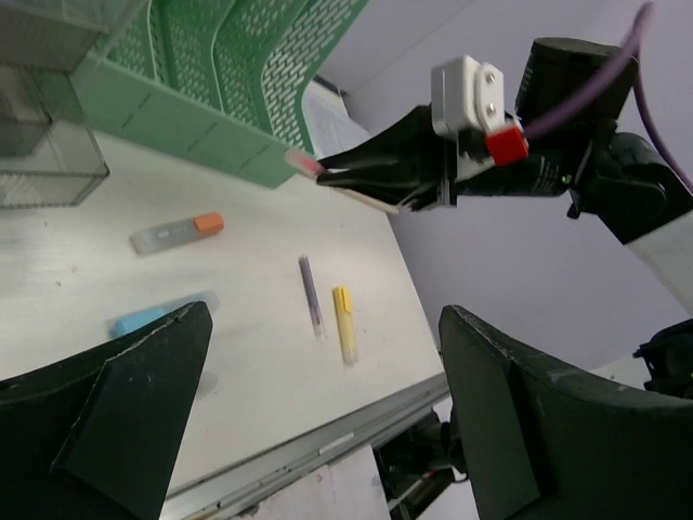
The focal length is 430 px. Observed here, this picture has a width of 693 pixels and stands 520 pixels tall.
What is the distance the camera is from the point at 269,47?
0.680 metres

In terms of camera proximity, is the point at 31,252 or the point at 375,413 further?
the point at 375,413

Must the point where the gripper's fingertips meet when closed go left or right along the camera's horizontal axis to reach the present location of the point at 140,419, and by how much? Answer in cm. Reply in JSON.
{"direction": "left", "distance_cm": 4.2}

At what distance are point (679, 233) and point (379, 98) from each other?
2.678ft

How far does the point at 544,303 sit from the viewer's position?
0.814 metres

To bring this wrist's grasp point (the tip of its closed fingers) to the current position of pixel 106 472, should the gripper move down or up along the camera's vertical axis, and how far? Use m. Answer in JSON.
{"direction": "down", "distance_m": 0.026}

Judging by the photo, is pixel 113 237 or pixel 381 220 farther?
pixel 381 220

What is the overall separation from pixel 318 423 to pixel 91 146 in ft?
1.264

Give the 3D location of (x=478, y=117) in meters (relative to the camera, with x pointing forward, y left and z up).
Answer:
(0.235, -0.077, 0.081)

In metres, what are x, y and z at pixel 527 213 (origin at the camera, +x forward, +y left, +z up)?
(0.834, -0.373, 0.099)

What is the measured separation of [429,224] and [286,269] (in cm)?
45.6

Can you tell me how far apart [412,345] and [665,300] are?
0.431 meters

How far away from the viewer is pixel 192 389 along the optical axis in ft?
0.446

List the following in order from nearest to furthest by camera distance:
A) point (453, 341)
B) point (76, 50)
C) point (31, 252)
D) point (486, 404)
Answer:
point (486, 404) → point (453, 341) → point (76, 50) → point (31, 252)

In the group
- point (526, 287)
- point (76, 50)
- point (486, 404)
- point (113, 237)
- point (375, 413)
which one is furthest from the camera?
point (526, 287)

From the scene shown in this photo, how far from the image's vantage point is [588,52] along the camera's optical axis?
0.277 m

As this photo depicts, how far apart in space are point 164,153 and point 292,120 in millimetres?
209

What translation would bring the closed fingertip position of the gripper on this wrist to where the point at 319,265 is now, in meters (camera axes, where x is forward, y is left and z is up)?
(0.510, 0.023, 0.014)

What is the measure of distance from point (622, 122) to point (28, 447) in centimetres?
91.2

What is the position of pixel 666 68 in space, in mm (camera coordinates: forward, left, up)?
(707, -551, 328)

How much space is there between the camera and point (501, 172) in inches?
12.42

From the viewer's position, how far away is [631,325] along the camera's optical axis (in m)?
0.733

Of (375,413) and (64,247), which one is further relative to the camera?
(375,413)

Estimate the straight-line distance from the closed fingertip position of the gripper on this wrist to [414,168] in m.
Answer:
0.189

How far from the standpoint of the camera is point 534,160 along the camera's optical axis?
12.52 inches

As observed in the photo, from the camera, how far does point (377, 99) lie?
103.5 cm

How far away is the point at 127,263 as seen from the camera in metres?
0.413
